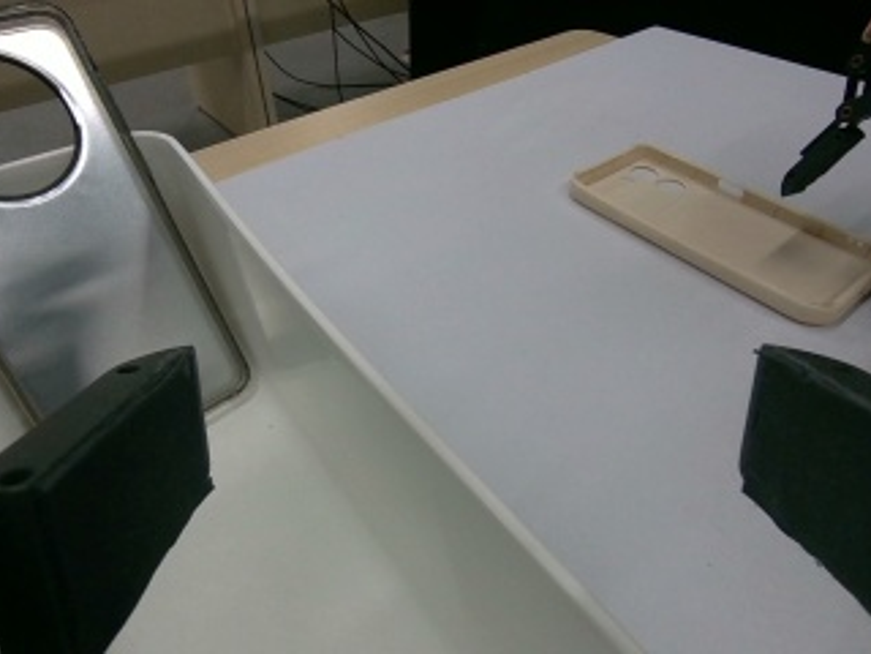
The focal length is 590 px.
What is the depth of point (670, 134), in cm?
43.9
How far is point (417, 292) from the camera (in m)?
0.311
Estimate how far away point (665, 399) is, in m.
0.257
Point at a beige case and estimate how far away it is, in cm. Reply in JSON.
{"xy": [785, 257], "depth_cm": 32.5}
